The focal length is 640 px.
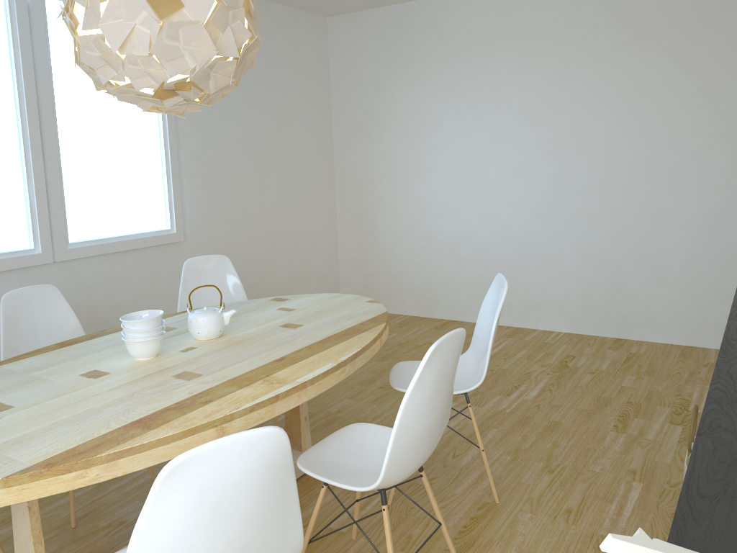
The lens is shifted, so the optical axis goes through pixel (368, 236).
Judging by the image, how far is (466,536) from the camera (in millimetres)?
2371

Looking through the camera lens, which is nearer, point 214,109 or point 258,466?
point 258,466

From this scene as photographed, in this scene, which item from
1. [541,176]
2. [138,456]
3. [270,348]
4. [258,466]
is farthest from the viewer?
[541,176]

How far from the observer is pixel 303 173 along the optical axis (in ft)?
18.3

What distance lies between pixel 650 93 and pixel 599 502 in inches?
118

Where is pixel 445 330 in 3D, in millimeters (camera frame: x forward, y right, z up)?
(5188, 624, -764)

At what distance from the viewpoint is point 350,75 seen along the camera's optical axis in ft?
18.9

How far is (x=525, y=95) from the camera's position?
4917 millimetres

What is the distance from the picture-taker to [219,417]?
1.73 metres

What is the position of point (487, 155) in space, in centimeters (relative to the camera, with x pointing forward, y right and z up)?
(514, 96, 65)

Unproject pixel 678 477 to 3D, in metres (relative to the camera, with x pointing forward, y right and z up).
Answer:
(2.72, 1.33, -1.03)

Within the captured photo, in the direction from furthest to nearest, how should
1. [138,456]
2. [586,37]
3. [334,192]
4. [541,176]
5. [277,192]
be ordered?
[334,192], [277,192], [541,176], [586,37], [138,456]

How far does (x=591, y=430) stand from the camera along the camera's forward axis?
3.21 meters

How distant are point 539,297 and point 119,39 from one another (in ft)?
12.9

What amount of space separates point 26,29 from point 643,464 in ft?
12.4

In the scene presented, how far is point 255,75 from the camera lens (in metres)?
5.02

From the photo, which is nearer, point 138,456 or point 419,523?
point 138,456

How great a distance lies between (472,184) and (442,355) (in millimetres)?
3585

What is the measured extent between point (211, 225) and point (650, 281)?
10.5 feet

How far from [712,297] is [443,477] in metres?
2.66

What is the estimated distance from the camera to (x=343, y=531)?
244 centimetres

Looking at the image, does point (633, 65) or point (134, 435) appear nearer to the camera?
point (134, 435)

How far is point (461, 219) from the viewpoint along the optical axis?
533cm
